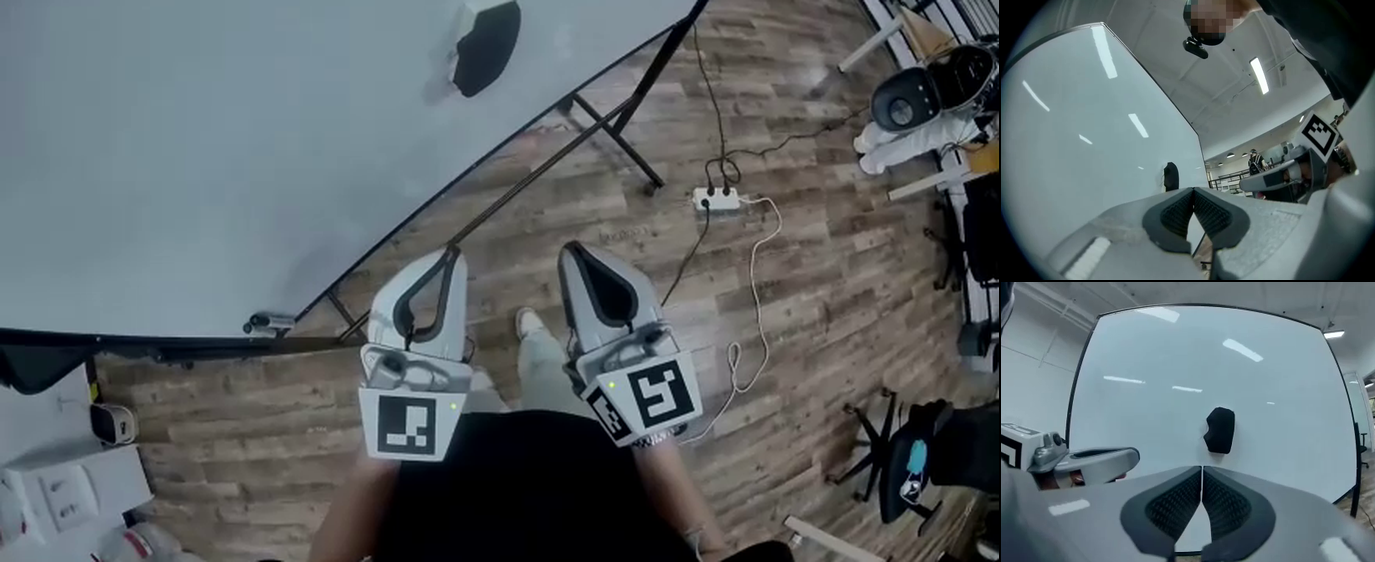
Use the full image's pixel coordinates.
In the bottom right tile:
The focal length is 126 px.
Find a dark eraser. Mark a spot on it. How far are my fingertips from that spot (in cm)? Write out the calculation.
Where the fingertips would meet: pixel (1193, 464), depth ≈ 10.7 cm
Dark eraser: pixel (1219, 431), depth ≈ 31.3 cm
Ahead = object depth - fingertip depth = 31.3 - 10.7 = 20.6 cm
Right of the fingertips ≈ 5.2 cm
Down from the fingertips ≈ 1.3 cm
Total distance = sqrt(ahead^2 + right^2 + down^2) = sqrt(20.6^2 + 5.2^2 + 1.3^2) = 21.3 cm
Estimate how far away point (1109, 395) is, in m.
0.35
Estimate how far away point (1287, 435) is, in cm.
36.4
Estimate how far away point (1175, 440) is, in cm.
33.8
